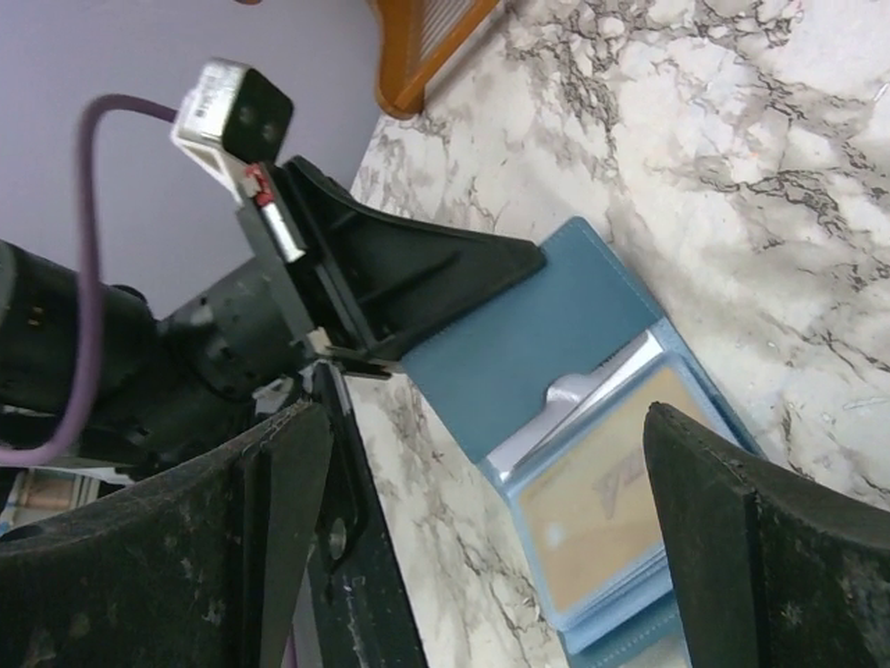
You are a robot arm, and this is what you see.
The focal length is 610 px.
side offset the tan card at (586, 504)	3.6 centimeters right
depth of the tan card at (586, 504)	23.0 centimeters
